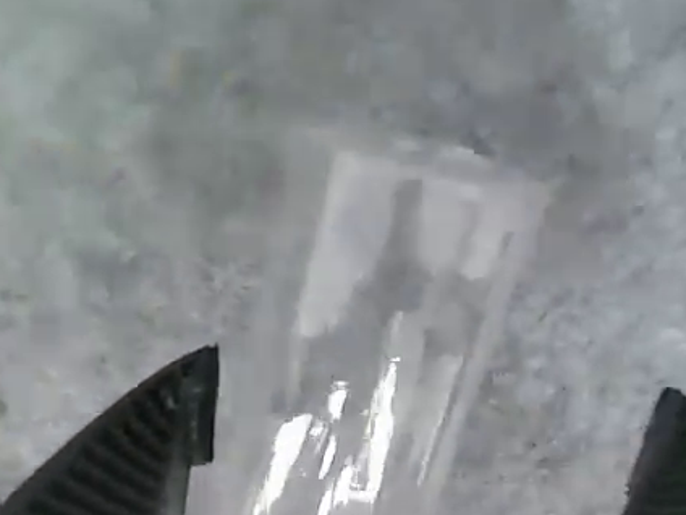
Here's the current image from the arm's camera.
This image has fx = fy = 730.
Given pixel 183,420 and pixel 617,321, return the one farther from the camera.
[A] pixel 183,420
[B] pixel 617,321
Answer: B
Compute the depth of pixel 309,177 in camera coordinates.
[A] 10.3 centimetres
[B] 14.4 centimetres
Answer: B
From the camera, how far is pixel 448,57?
[A] 8.8 centimetres
[B] 13.7 centimetres
Answer: B
What's the distance from my viewpoint to pixel 486,208?
[A] 29.7 centimetres
[B] 14.6 centimetres
Answer: B
